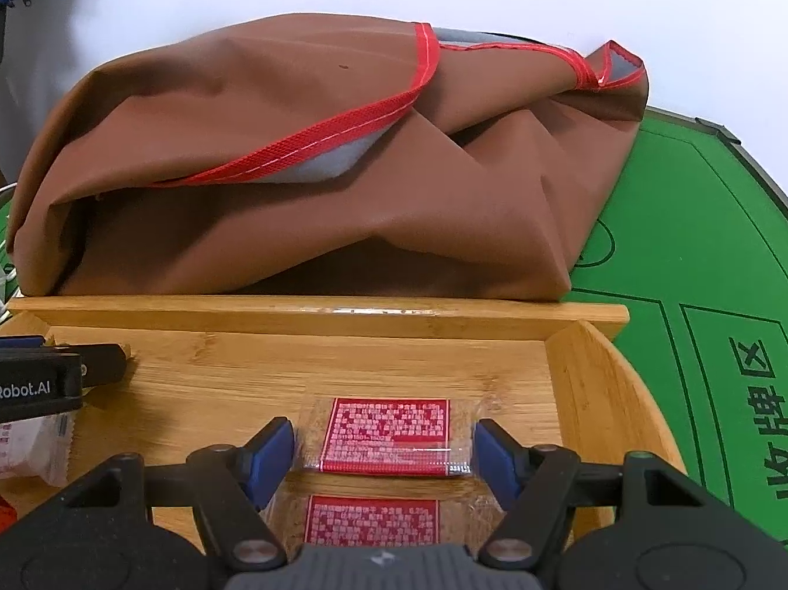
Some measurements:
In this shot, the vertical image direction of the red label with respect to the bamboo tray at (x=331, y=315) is down.
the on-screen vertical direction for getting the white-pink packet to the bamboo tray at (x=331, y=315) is up
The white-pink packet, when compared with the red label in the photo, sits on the left.
